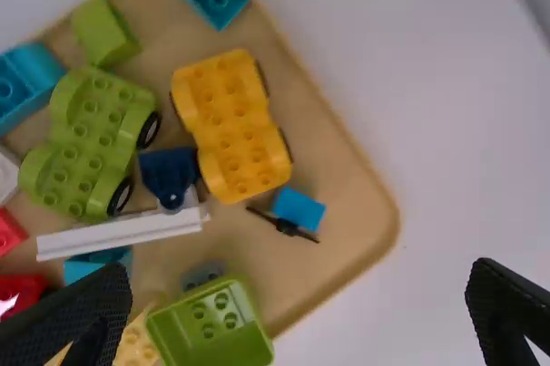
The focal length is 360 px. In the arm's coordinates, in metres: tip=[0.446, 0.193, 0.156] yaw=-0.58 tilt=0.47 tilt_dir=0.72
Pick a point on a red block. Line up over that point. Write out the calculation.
Red block: at (13, 235)
Going straight down, the gripper lands at: (268, 196)
Offset right in the image ≈ -0.176 m
Offset up in the image ≈ -0.022 m
Image right, in the arm's axes = (cos(yaw), sin(yaw)) = (cos(-0.58), sin(-0.58)) = (0.836, -0.548)
Image up, in the arm's axes = (-sin(yaw), cos(yaw)) = (0.548, 0.836)
Move = offset right · image right + offset up · image up = -0.176 · (0.836, -0.548) + (-0.022) · (0.548, 0.836) = (-0.159, 0.078) m
New position = tip + move = (0.446, 0.193) + (-0.159, 0.078) = (0.287, 0.271) m
Distance to move = √((-0.159)² + 0.078²) = 0.177 m
Lined up before moving (within 0.02 m)? 0.177 ≥ 0.02, so no
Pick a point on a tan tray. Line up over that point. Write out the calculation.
Tan tray: at (293, 273)
Going straight down, the gripper lands at: (268, 196)
Offset right in the image ≈ 0.019 m
Offset up in the image ≈ -0.062 m
Image right, in the arm's axes = (cos(yaw), sin(yaw)) = (cos(-0.58), sin(-0.58)) = (0.836, -0.548)
Image up, in the arm's axes = (-sin(yaw), cos(yaw)) = (0.548, 0.836)
Move = offset right · image right + offset up · image up = 0.019 · (0.836, -0.548) + (-0.062) · (0.548, 0.836) = (-0.018, -0.062) m
New position = tip + move = (0.446, 0.193) + (-0.018, -0.062) = (0.428, 0.131) m
Distance to move = √((-0.018)² + (-0.062)²) = 0.065 m
Lined up before moving (within 0.02 m)? 0.065 ≥ 0.02, so no
